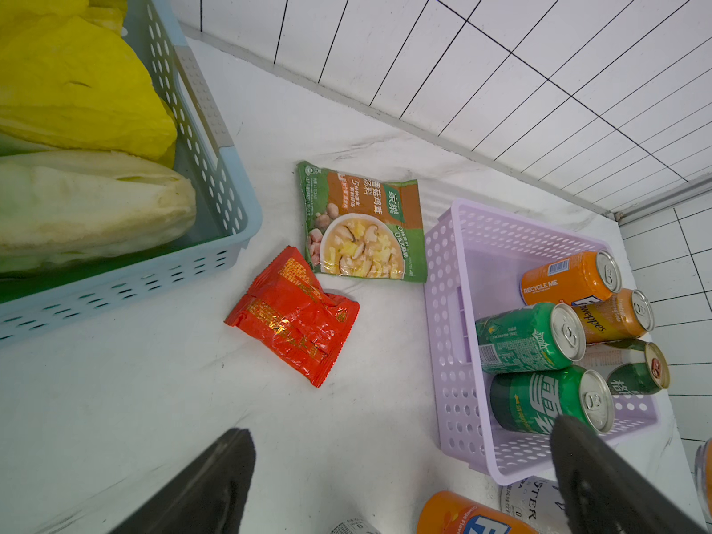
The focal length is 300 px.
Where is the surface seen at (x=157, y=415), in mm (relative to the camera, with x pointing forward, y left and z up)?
(231, 142, -101)

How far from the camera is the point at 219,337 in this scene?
0.855 feet

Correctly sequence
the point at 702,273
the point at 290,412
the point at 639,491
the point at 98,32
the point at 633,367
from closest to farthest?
the point at 639,491, the point at 98,32, the point at 290,412, the point at 633,367, the point at 702,273

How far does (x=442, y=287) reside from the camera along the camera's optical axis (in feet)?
1.059

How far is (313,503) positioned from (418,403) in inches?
5.19

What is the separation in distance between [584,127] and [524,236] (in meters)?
0.237

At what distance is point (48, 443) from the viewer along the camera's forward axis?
0.207m

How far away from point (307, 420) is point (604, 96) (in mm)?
563

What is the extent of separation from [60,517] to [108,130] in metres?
0.223

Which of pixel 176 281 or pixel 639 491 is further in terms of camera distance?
pixel 176 281

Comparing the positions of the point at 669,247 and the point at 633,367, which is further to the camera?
the point at 669,247

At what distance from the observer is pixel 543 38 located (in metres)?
0.343

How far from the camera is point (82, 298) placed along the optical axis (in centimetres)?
18.9

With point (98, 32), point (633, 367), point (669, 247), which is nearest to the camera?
point (98, 32)

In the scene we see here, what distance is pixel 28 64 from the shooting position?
0.594ft

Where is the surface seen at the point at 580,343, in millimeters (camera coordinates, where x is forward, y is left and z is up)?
(279, -224, -71)

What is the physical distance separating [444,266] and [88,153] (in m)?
0.296

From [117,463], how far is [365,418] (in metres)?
0.185

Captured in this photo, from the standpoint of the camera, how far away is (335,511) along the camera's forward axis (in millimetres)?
258

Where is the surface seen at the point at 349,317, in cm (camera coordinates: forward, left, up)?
(30.1, 0.4, -4.8)

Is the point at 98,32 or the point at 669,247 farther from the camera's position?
the point at 669,247

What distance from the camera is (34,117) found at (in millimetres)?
189

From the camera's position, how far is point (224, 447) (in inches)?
3.20
